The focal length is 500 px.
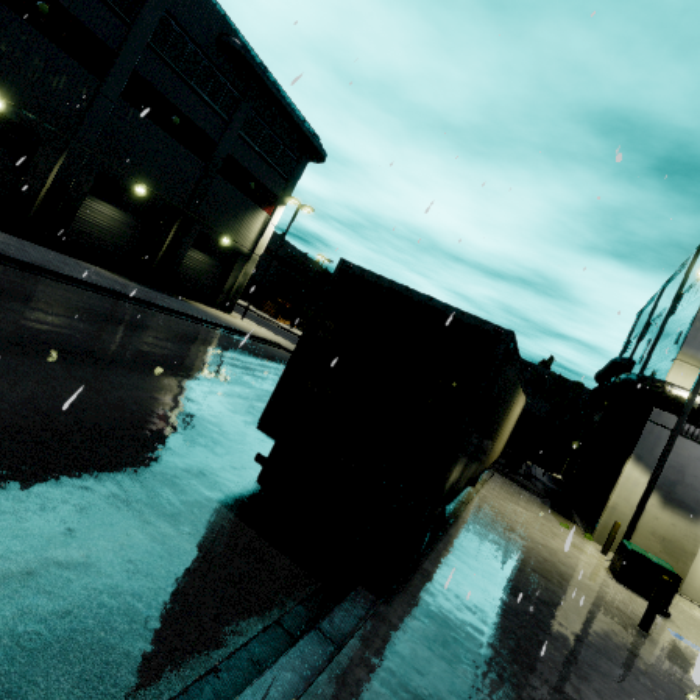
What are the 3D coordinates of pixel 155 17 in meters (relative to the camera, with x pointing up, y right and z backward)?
(15.47, -9.08, -21.16)

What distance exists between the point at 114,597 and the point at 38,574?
689 mm

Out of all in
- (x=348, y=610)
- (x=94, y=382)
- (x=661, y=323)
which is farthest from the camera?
(x=661, y=323)

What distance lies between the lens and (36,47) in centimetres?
1798

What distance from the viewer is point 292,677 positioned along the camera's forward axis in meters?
4.51

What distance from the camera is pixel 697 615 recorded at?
17.1m

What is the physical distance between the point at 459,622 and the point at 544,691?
45.8 inches

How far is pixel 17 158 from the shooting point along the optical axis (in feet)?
64.7

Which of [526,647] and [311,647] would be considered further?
[526,647]

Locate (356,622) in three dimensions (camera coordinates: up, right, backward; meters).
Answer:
(-2.93, 0.04, -5.84)

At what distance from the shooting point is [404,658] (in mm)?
5733

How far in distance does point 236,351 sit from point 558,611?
16.4 m

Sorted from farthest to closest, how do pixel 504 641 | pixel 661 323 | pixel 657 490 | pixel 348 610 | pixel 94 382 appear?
pixel 661 323 → pixel 657 490 → pixel 94 382 → pixel 504 641 → pixel 348 610

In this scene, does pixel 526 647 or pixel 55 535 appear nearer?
pixel 55 535

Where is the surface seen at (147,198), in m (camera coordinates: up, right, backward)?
(8.33, -11.08, -25.82)

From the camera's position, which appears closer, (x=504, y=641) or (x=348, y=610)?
(x=348, y=610)

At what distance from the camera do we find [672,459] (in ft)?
63.5

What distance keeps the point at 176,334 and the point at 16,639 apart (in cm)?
1632

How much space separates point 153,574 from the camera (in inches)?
207

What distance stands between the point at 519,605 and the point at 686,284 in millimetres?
23680

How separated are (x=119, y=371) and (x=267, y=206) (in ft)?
86.2

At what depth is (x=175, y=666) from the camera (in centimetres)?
435

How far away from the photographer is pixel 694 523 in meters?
18.9
